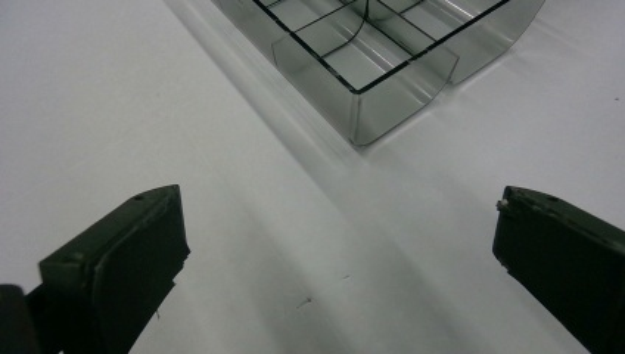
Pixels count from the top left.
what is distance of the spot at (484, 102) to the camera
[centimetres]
From the lens, the spot at (484, 102) is about 16.2 cm away.
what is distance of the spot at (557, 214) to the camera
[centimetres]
From the lens, the spot at (557, 214) is about 7.1 cm away.
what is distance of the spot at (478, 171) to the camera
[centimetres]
From the lens, the spot at (478, 171) is about 14.4 cm away.
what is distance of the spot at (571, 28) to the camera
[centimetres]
From the lens, the spot at (571, 28) is about 18.2 cm away.
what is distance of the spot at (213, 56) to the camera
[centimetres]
From the lens, the spot at (213, 56) is about 18.8 cm away.
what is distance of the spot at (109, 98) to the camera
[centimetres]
From the lens, the spot at (109, 98) is about 17.9 cm away.
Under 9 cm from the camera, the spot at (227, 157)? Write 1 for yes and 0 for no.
0
